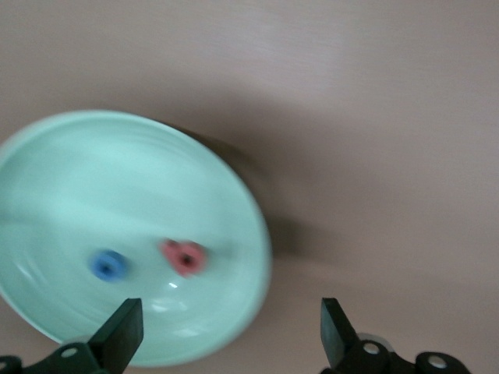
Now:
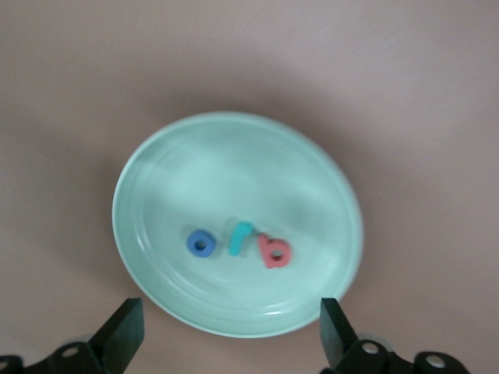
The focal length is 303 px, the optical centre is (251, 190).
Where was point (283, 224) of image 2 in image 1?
[187, 224]
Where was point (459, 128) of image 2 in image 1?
[341, 71]
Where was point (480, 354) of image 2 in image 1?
[442, 314]
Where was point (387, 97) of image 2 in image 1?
[252, 55]
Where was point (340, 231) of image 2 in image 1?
[246, 217]
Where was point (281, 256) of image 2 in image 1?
[196, 261]
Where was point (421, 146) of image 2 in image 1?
[307, 101]
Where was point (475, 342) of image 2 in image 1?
[433, 302]
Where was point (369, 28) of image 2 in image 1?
out of view
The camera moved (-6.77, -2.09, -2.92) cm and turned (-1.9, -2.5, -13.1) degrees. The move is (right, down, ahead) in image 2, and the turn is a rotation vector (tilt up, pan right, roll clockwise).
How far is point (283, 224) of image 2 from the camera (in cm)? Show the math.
Same point in image 1: (187, 224)
Lens distortion: small
Without the rotation = (187, 224) rotated by (1.9, 2.5, 13.1) degrees = (196, 200)
Parallax in x = 196 - 283 = -87 px
Pixels from centre = 196 - 251 = -55 px
Depth = (focal length * move right - pixels from centre * move ahead) / parallax = (303 * (-6.77) - (-55) * (-2.92)) / (-87) = (-2051.31 - 160.6) / (-87) = -2211.91 / (-87) = 25.4 cm
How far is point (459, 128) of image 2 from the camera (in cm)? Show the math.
Same point in image 1: (341, 71)
Lens distortion: small
Without the rotation = (341, 71) rotated by (1.9, 2.5, 13.1) degrees = (383, 83)
Parallax in x = 383 - 459 = -76 px
Pixels from centre = 383 - 251 = 132 px
Depth = (focal length * move right - pixels from centre * move ahead) / parallax = (303 * (-6.77) - 132 * (-2.92)) / (-76) = (-2051.31 - (-385.44)) / (-76) = -1665.87 / (-76) = 21.9 cm
